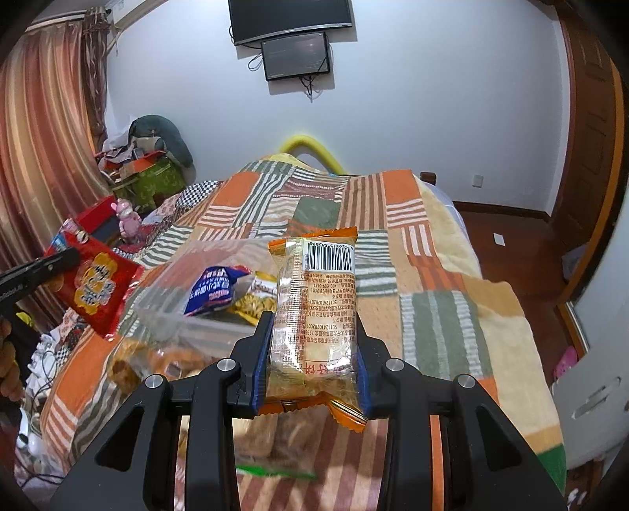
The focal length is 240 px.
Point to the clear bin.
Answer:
[220, 330]

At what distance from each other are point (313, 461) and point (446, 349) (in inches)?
6.71

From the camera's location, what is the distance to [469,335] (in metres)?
0.21

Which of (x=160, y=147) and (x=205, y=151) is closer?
(x=160, y=147)

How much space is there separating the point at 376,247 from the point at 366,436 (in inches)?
15.35

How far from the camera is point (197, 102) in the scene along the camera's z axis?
1334 millimetres

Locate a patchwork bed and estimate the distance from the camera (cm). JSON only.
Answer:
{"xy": [440, 322], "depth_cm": 24.0}

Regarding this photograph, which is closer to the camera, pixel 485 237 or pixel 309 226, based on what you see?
pixel 309 226

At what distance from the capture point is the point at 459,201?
5.004 feet

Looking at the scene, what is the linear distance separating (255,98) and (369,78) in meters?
0.74

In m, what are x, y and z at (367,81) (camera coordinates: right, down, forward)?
(0.363, -1.086, 1.142)

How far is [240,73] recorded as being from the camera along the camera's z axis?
119.4 centimetres

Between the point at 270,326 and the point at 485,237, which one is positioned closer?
the point at 270,326

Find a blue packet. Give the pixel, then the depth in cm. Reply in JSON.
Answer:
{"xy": [214, 291], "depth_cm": 29.6}

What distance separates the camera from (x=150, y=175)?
1.35 meters

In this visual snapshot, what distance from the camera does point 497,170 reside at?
1.29 meters

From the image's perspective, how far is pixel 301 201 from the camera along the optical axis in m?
0.63

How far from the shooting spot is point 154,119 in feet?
4.32

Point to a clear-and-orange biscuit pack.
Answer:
(315, 311)

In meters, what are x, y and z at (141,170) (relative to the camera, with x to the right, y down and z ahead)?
(-1.113, -0.603, 1.269)

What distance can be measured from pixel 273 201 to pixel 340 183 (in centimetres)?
25.2
